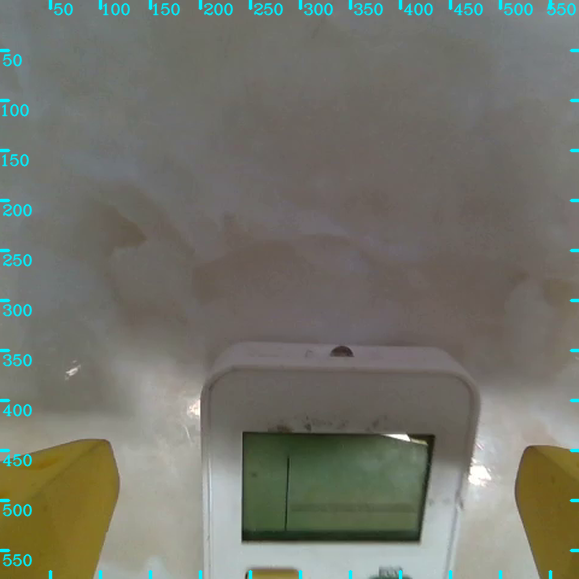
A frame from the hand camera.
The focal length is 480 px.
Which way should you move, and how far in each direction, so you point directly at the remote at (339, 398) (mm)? 4 right / 14 up
